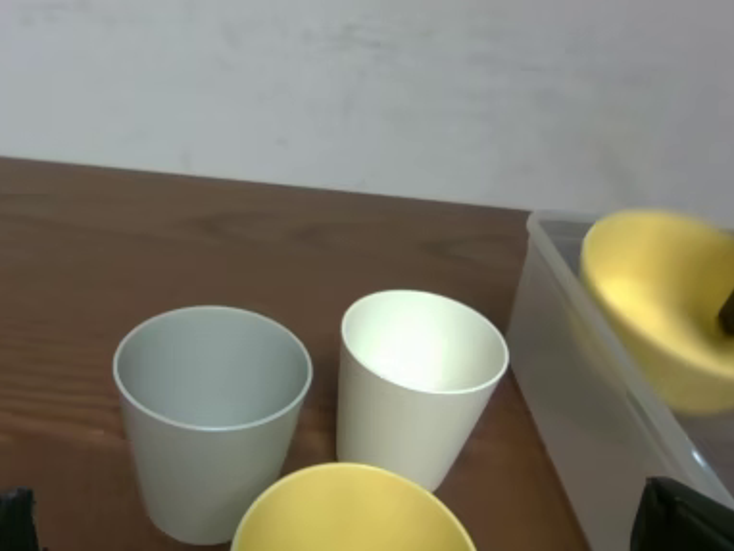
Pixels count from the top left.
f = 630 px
the white cup at 423,348 offset from gripper (L/R)	right by 2 inches
fingers to the white cup at 423,348 forward along the tool axis	8 inches
lateral gap from the fingertips to the yellow cup at 661,263	right by 8 inches
the yellow cup at 661,263 offset from the gripper tips along pointing direction	11 inches
